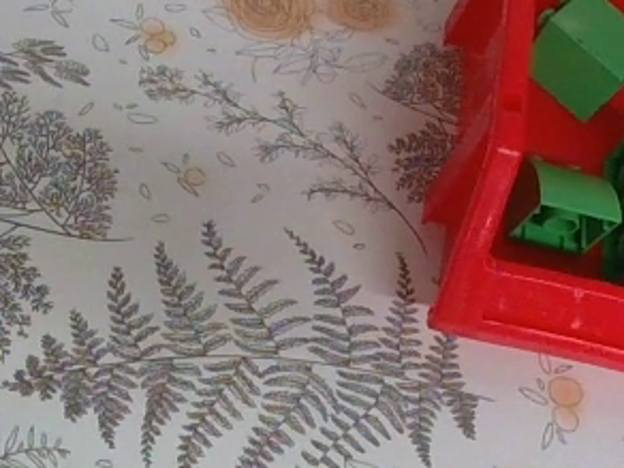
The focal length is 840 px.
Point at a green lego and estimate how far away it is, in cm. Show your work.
Pixel: (590, 50)
Edge pixels: (548, 89), (617, 11)
Apparent size = √((617 - 548)² + (89 - 11)²) = 104 px
Physical size ≈ 4.2 cm
Depth = focal length · physical size / apparent size = 840 · 4.2 / 104 = 33.9 cm
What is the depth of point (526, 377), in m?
0.30
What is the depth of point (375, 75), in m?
0.35
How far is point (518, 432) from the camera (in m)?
0.29
